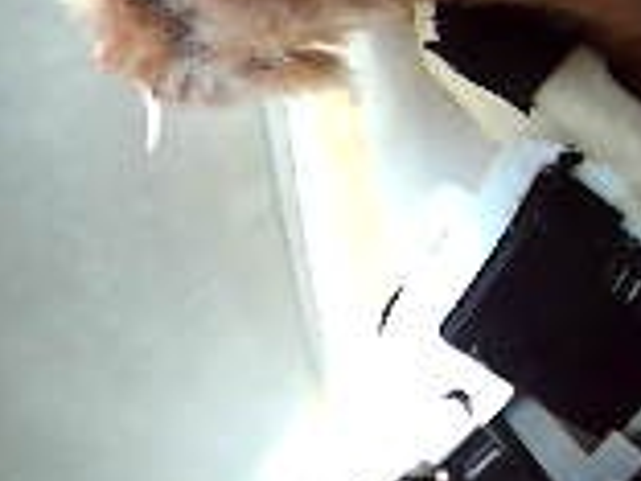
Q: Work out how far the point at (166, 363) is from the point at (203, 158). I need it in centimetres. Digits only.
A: 6.9
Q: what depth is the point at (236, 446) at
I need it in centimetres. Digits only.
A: 13.2
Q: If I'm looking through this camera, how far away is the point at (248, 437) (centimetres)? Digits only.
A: 13.9
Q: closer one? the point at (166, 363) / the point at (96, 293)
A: point at (96, 293)
